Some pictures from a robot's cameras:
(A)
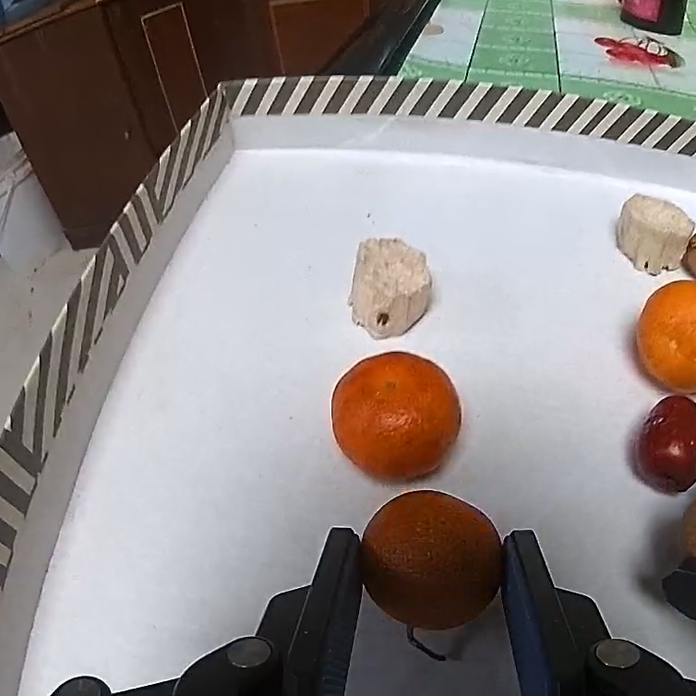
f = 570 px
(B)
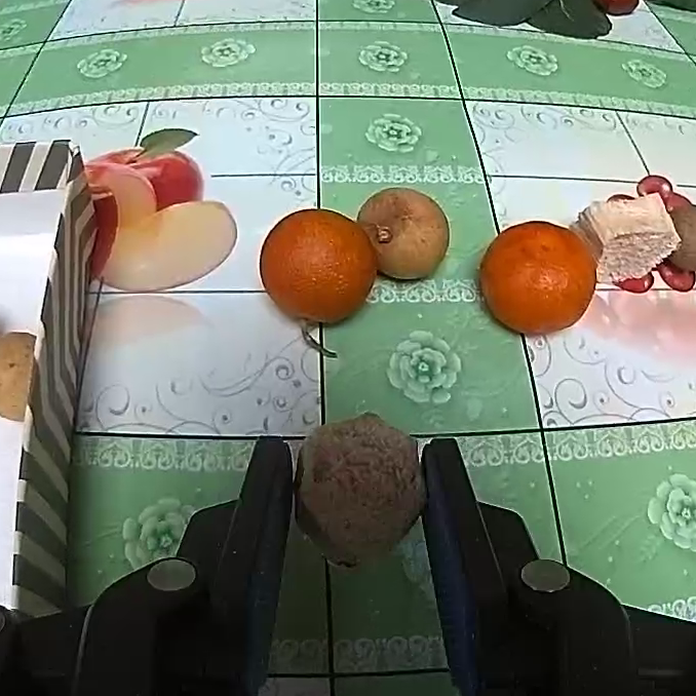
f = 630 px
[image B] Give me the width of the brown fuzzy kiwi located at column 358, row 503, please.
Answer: The physical width of the brown fuzzy kiwi located at column 358, row 503 comes out to 0.9 inches.
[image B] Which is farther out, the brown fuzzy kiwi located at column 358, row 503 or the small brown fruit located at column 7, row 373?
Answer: Of the brown fuzzy kiwi located at column 358, row 503 and the small brown fruit located at column 7, row 373, the camera is farther from the small brown fruit.
